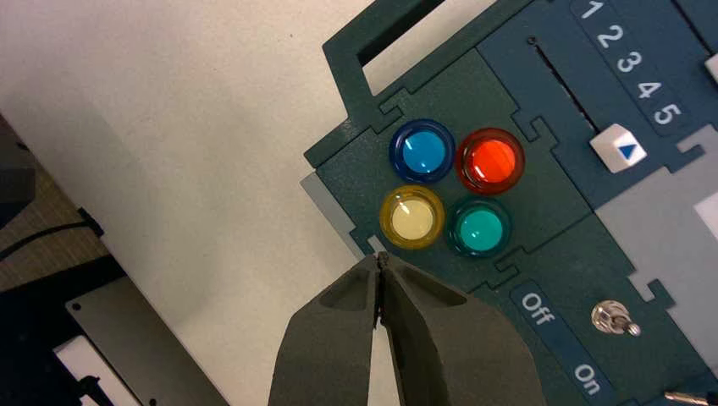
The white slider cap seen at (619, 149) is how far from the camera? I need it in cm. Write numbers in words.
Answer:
sixteen centimetres
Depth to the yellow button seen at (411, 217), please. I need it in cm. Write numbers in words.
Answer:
eighteen centimetres
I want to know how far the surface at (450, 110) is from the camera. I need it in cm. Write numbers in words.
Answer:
eighteen centimetres
